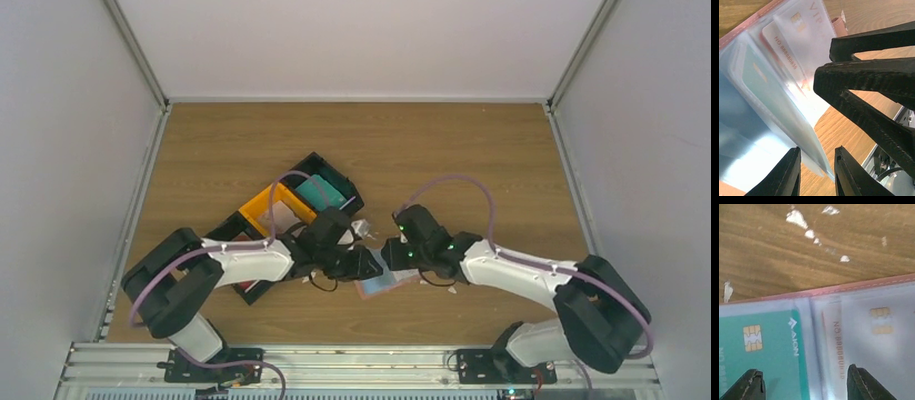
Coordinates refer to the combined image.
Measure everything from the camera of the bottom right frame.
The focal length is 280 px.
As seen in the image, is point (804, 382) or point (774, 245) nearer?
point (804, 382)

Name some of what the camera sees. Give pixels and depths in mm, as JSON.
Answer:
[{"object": "teal card", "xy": [769, 360], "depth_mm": 118}, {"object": "pale VIP card", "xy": [909, 337], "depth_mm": 114}]

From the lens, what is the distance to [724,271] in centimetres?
16.0

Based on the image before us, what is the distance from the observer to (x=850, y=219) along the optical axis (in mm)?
138

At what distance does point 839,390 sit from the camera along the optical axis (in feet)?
0.42

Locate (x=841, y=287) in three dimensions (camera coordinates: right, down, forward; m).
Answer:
(0.012, -0.007, 0.138)

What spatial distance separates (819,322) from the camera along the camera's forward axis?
0.13m

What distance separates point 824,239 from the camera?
0.14 meters

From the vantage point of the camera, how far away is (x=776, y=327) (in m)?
0.12

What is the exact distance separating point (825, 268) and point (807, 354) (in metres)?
0.04

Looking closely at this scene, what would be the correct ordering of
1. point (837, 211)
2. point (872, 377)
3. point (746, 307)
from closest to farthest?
1. point (872, 377)
2. point (746, 307)
3. point (837, 211)

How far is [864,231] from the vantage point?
5.33 inches

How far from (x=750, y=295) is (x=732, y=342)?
5.0cm

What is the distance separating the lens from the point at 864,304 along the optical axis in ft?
0.40

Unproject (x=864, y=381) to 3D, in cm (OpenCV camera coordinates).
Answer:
(1.4, 2.3, 8.3)

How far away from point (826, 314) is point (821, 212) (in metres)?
0.06

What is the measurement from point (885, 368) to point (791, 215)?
9.1 cm
